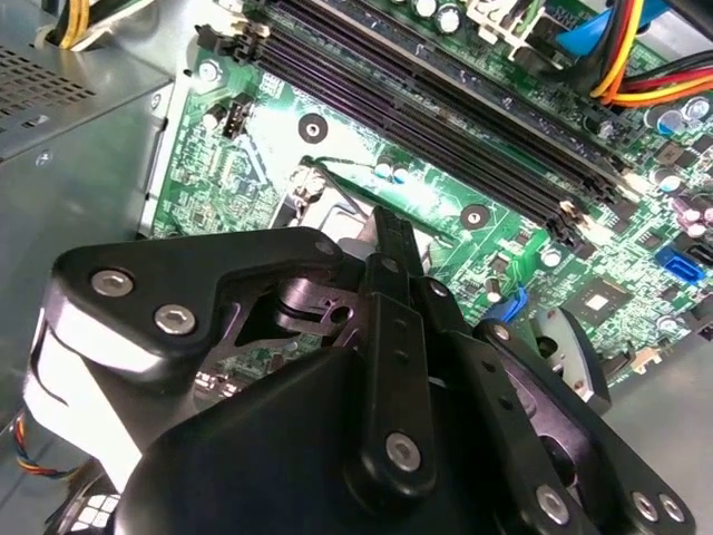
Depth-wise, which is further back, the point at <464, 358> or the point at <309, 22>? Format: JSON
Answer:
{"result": "point at <309, 22>"}
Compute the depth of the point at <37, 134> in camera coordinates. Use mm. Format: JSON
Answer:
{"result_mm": 116}
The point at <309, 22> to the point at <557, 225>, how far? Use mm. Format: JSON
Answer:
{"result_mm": 117}
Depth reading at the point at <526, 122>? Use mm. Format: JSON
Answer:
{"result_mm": 133}
